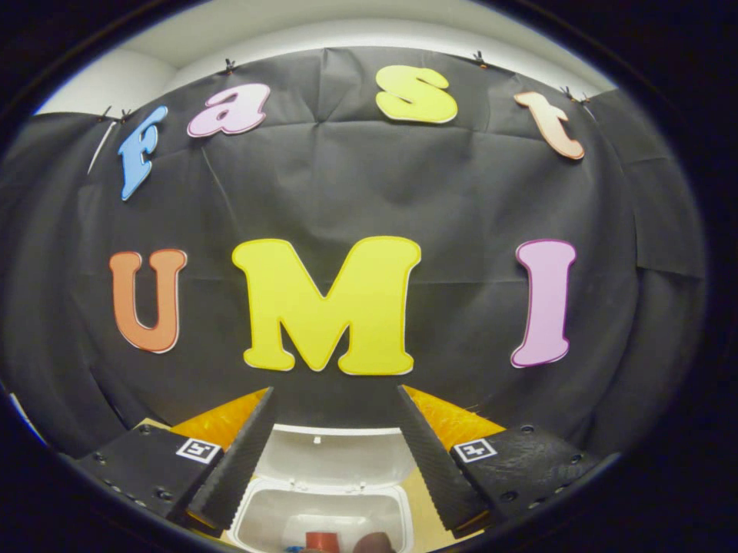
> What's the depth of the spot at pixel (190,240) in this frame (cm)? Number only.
42.4
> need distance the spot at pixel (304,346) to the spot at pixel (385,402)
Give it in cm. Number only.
21.5
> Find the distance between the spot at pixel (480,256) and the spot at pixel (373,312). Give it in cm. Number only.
23.9
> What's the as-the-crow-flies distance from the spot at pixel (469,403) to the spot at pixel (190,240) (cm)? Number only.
73.8
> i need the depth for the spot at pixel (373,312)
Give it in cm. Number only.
43.7
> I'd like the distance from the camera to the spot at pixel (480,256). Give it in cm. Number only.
43.7
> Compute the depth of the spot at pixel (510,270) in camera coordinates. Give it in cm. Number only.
43.1
